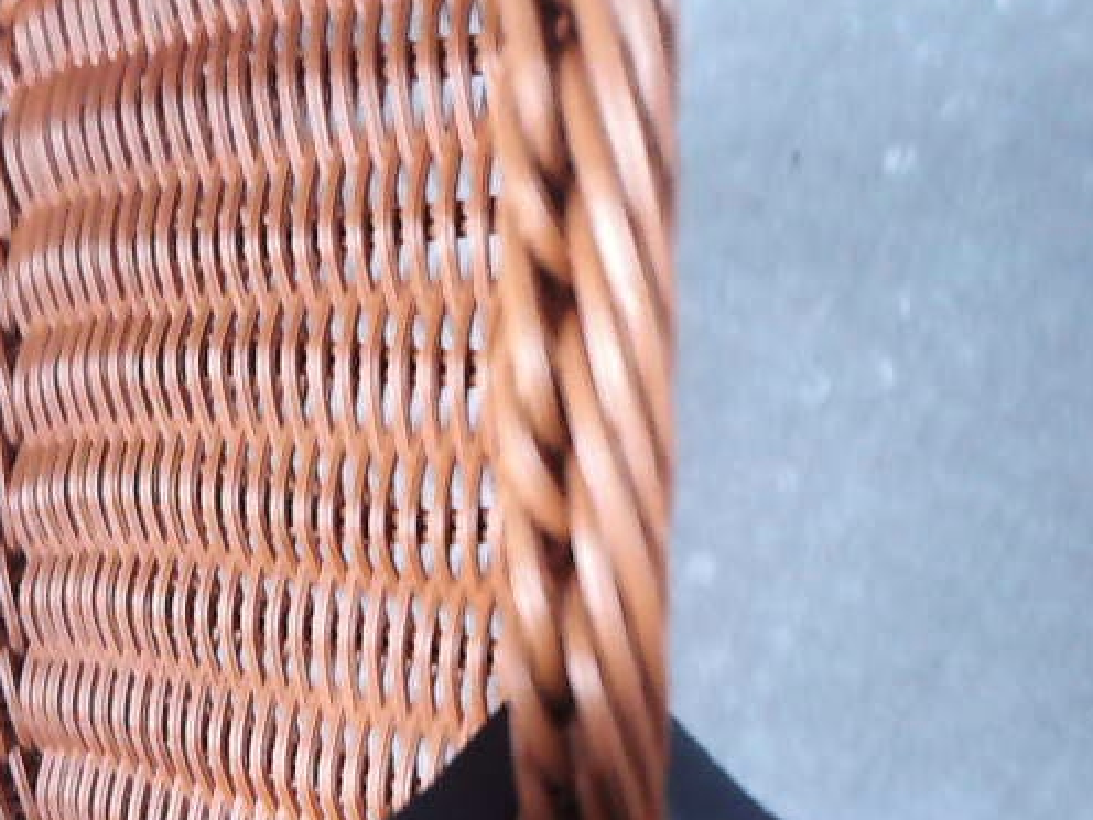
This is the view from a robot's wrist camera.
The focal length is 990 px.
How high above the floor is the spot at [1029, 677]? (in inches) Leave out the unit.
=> 0.0
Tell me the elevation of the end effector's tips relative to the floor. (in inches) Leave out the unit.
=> 9.3
